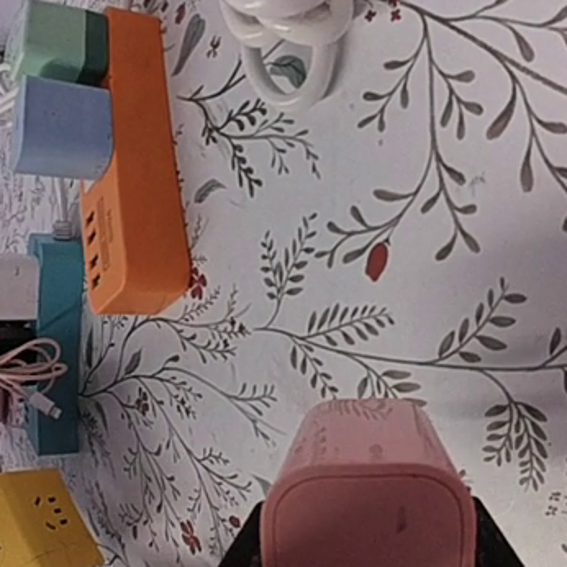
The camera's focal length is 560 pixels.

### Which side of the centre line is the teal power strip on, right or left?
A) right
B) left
B

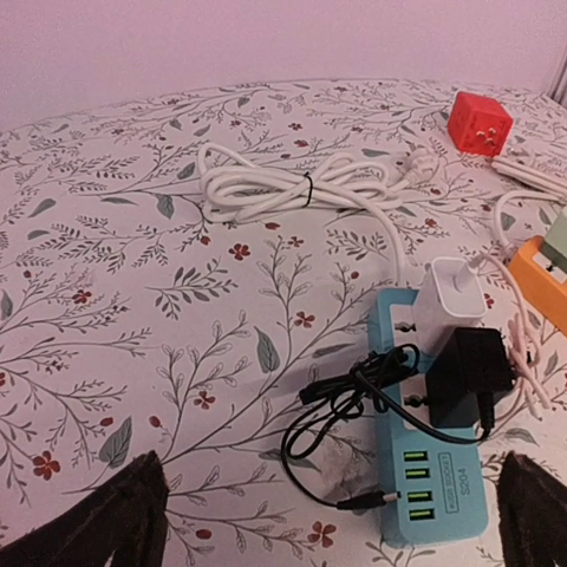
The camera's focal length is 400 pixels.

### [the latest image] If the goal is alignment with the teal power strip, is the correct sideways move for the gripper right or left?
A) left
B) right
B

